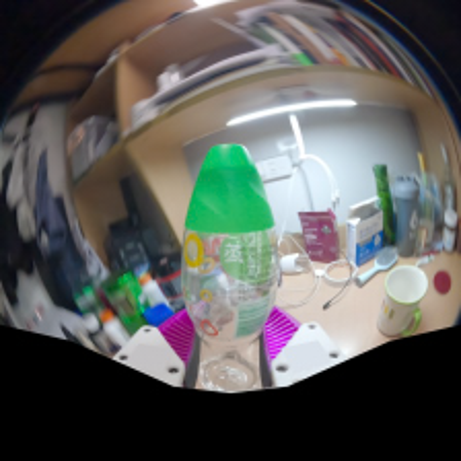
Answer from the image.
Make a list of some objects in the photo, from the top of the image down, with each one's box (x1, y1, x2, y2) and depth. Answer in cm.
white cable: [290, 115, 340, 210]; 34.5 cm
blue and white box: [346, 210, 383, 265]; 36.4 cm
maroon packet: [298, 210, 340, 263]; 44.1 cm
white cable: [278, 235, 321, 309]; 39.4 cm

